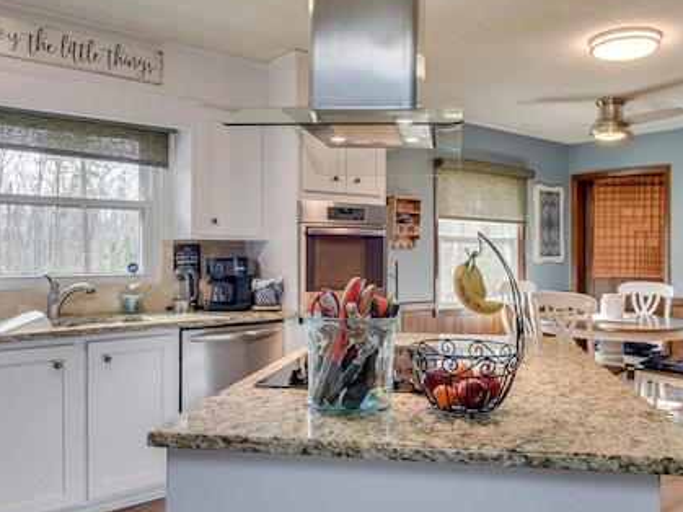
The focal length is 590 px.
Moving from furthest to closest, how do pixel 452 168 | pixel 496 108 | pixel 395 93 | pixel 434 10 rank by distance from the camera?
pixel 496 108 → pixel 434 10 → pixel 452 168 → pixel 395 93

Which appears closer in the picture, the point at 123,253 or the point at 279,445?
the point at 279,445

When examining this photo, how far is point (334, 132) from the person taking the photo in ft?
5.55

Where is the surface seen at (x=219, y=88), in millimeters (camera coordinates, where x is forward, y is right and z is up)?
(3528, -711, 984)

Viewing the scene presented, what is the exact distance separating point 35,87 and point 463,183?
3329mm

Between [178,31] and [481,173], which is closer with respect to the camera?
[178,31]

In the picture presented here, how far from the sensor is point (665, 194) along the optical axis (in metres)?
5.29

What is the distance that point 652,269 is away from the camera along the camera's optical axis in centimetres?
567

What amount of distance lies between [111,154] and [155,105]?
1.19 ft

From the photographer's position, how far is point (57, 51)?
118 inches

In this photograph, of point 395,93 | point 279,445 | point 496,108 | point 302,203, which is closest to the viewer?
point 279,445

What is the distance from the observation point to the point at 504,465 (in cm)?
104

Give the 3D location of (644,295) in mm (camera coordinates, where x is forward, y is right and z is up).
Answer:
(4986, 2655, -349)

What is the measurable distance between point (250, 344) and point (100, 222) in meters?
1.10

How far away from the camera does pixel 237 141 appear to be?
3.56 m

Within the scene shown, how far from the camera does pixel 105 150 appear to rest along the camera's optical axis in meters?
3.30

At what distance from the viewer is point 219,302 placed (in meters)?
3.50

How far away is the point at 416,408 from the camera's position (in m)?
1.34

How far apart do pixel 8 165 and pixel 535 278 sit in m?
4.46

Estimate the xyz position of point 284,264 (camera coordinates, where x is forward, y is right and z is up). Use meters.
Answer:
(3.53, -0.33, -0.05)

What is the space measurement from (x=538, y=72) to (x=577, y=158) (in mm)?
2647

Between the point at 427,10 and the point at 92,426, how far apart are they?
2.47 meters

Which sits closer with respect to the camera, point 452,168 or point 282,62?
point 452,168
